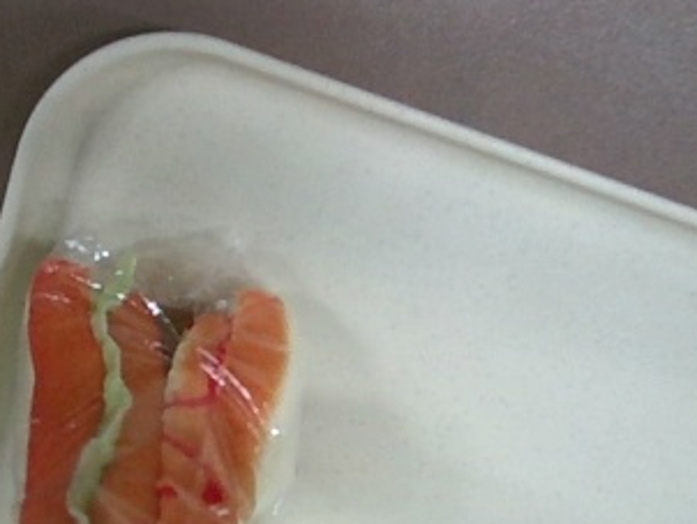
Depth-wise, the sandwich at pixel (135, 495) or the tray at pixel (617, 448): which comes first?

sandwich

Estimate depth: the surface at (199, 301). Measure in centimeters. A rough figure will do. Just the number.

20

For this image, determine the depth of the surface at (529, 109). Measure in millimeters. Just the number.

199

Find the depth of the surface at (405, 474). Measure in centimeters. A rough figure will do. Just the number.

22

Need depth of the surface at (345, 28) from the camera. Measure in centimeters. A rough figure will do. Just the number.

19

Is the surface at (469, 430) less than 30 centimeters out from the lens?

Yes.

